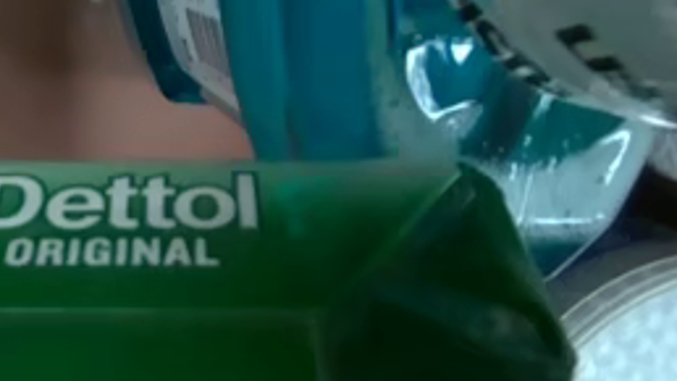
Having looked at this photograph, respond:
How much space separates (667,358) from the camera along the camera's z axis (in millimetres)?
160

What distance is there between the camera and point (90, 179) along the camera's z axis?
0.205 ft

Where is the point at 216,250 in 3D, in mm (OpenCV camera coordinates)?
(-9, 4, 59)

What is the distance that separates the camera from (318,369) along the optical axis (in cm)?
5.3

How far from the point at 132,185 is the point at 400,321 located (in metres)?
0.02

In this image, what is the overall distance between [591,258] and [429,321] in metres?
0.11

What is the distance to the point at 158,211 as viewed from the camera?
0.06 m

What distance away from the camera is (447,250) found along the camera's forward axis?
0.06 m

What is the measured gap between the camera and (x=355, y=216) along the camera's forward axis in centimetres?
6.4

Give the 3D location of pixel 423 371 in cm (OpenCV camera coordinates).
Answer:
(0.5, 1.1, 5.4)

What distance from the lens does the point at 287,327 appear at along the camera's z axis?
2.15 inches

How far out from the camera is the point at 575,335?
15.1 cm

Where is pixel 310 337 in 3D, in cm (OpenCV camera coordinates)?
(-0.2, 0.9, 5.4)

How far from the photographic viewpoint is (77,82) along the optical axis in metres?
0.19
